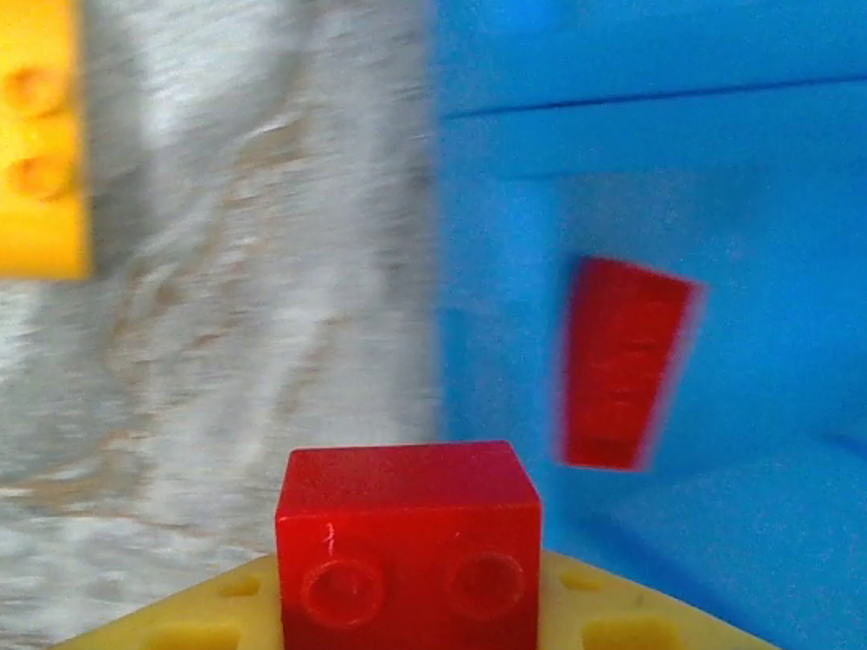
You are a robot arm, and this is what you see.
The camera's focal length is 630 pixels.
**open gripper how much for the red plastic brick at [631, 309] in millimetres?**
34

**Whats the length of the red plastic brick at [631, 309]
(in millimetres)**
63

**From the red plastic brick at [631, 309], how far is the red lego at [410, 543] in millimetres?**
138

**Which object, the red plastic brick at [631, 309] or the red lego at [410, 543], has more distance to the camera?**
red plastic brick

